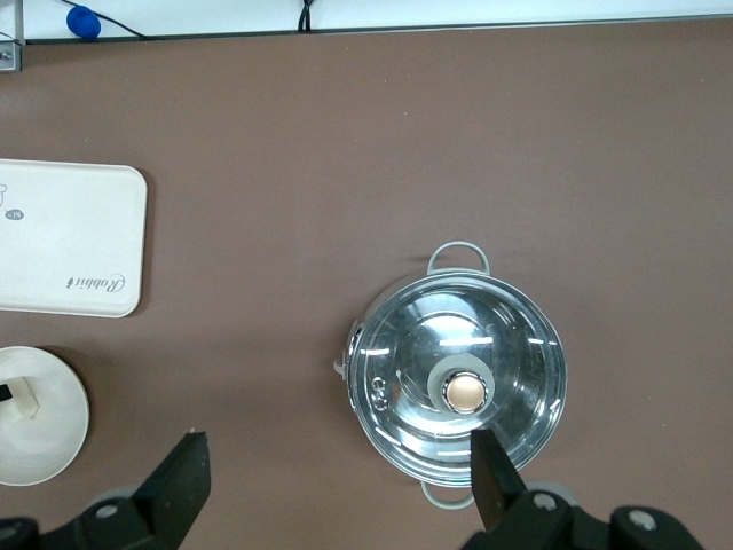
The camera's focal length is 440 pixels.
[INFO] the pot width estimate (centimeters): 26.1
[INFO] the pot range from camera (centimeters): 59.8
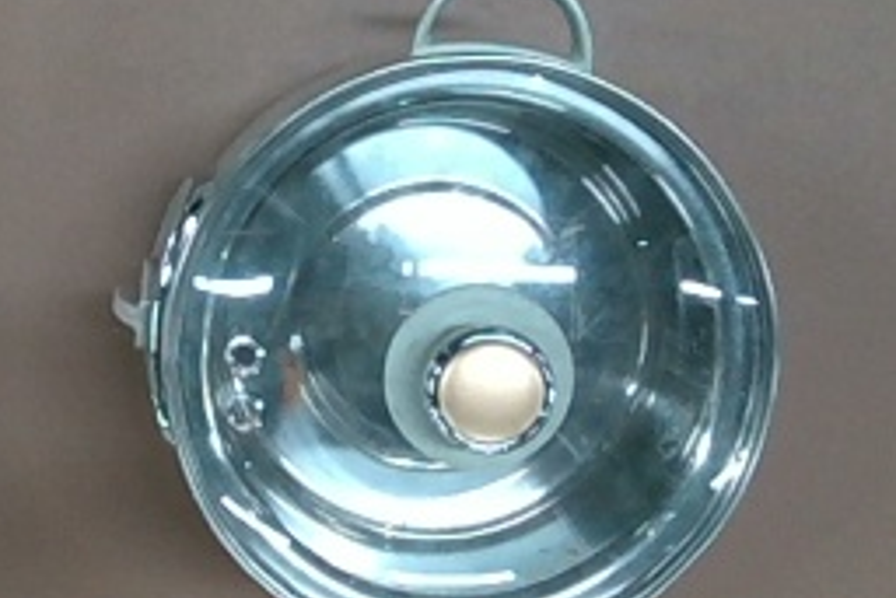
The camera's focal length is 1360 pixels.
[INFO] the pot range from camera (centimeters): 50.6
